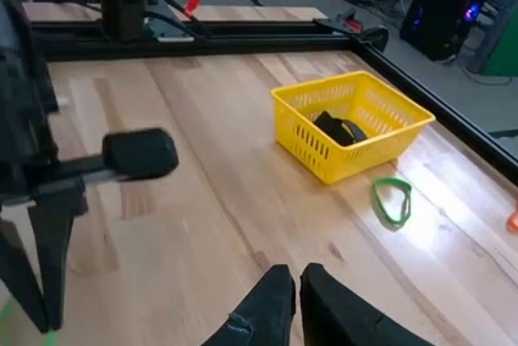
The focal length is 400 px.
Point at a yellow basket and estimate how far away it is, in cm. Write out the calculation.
Position in the image: (357, 98)
Edges: (277, 141), (425, 110)
Span in pixels = √((425 − 277)² + (141 − 110)²) = 151 px
Real span ≈ 16.8 cm
Distance = focal length × real span / span in pixels = 400 × 16.8 / 151 = 44.5 cm
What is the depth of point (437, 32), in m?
2.967
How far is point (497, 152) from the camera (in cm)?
48.8
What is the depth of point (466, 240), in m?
0.388
